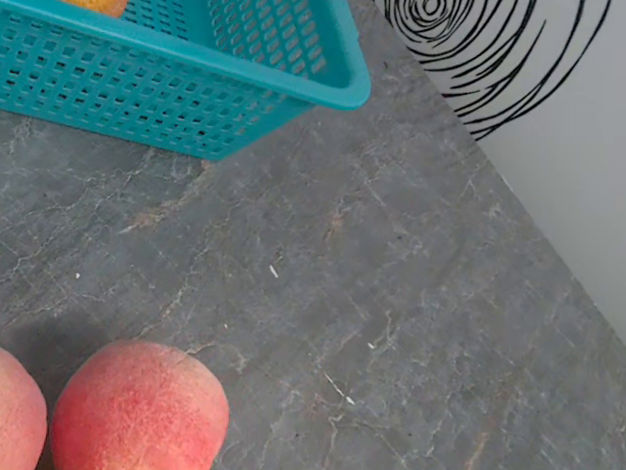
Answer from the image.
Figure out whether pixel (x=624, y=185) or the turquoise basket @ (x=53, y=75) is nearer the camera.
A) the turquoise basket @ (x=53, y=75)
B) pixel (x=624, y=185)
A
Figure out whether pixel (x=96, y=425) or pixel (x=378, y=349) is nearer the camera.
A) pixel (x=378, y=349)
B) pixel (x=96, y=425)
B
Figure out whether pixel (x=552, y=365) or pixel (x=294, y=355) is nearer the camera.
A) pixel (x=552, y=365)
B) pixel (x=294, y=355)
B
Figure out whether pixel (x=566, y=318) or pixel (x=346, y=312) is nearer the camera.
A) pixel (x=346, y=312)
B) pixel (x=566, y=318)
A
Could you tell me how far apart pixel (x=624, y=185) and pixel (x=552, y=365) really are?
A) 13.5 centimetres
B) 31.7 centimetres
C) 20.7 centimetres
C
